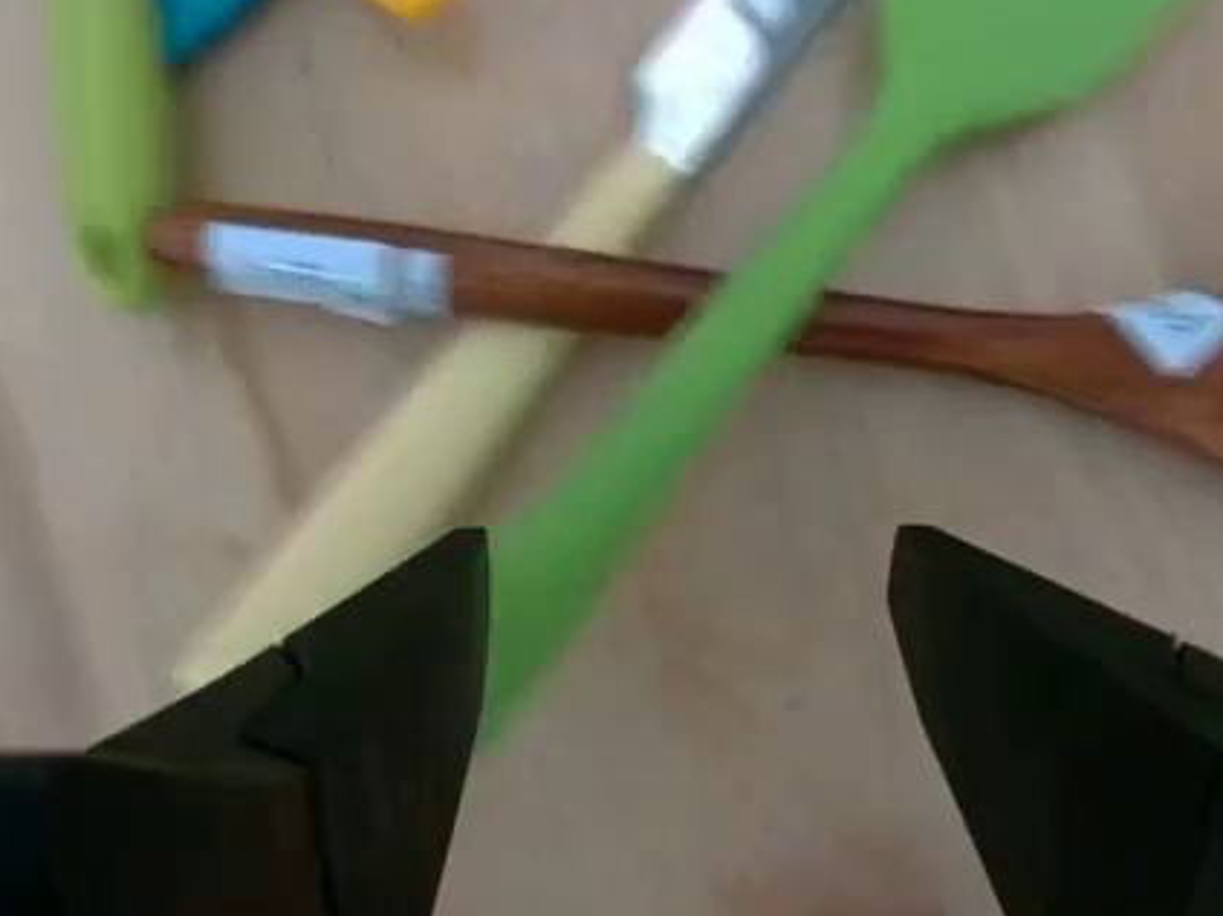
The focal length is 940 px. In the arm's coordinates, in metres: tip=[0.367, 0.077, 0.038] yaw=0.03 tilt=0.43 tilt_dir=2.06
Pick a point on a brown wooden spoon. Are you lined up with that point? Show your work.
Brown wooden spoon: at (883, 336)
Going straight down, the gripper lands at: (711, 529)
Gap right in the image ≈ 0.026 m
Gap up in the image ≈ 0.028 m
Image right, in the arm's axes = (cos(yaw), sin(yaw)) = (cos(0.03), sin(0.03)) = (1.000, 0.030)
Image up, in the arm's axes = (-sin(yaw), cos(yaw)) = (-0.030, 1.000)
Move = gap right × image right + gap up × image up = 0.026 × (1.000, 0.030) + 0.028 × (-0.030, 1.000) = (0.025, 0.029) m
Target = tip + move = (0.367, 0.077) + (0.025, 0.029) = (0.392, 0.106) m
Length of the move = √(0.025² + 0.029²) = 0.038 m
Lined up (within 0.02 m)? 0.038 ≥ 0.02, so no
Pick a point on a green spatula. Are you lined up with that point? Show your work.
Green spatula: at (825, 197)
Going straight down, the gripper lands at: (711, 529)
Gap right in the image ≈ 0.017 m
Gap up in the image ≈ 0.048 m
Image right, in the arm's axes = (cos(yaw), sin(yaw)) = (cos(0.03), sin(0.03)) = (1.000, 0.030)
Image up, in the arm's axes = (-sin(yaw), cos(yaw)) = (-0.030, 1.000)
Move = gap right × image right + gap up × image up = 0.017 × (1.000, 0.030) + 0.048 × (-0.030, 1.000) = (0.016, 0.049) m
Target = tip + move = (0.367, 0.077) + (0.016, 0.049) = (0.383, 0.126) m
Length of the move = √(0.016² + 0.049²) = 0.052 m
Lined up (within 0.02 m)? 0.052 ≥ 0.02, so no
